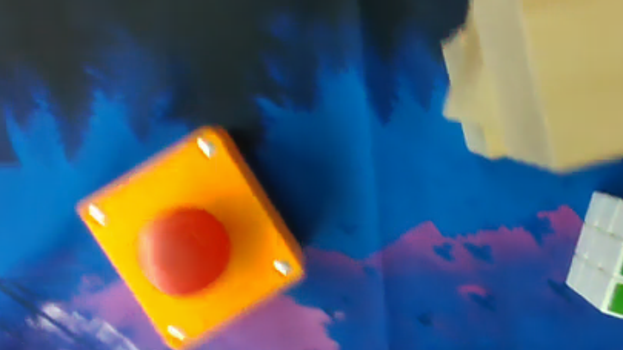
Which lies at the greater depth: pixel (x=520, y=82) or pixel (x=140, y=45)?
pixel (x=140, y=45)
Tell me the distance from the viewpoint to pixel (x=314, y=71). Report lengths in millimeters.
374
Is it the case that pixel (x=305, y=134) is closer to the camera than pixel (x=146, y=280)? Answer yes or no.
No.
How far is it from pixel (x=520, y=82) over to pixel (x=146, y=280)? Report lengths in millimeters.
196
Less than 200 mm between the lens and pixel (x=299, y=223)? Answer yes or no.
No.
Measure the straight-line distance from pixel (x=349, y=181) to pixel (x=299, y=223). Report lengths in millimeters.
36
In this picture, how far from the camera is pixel (x=349, y=181)? Report lengths in millimeters.
381
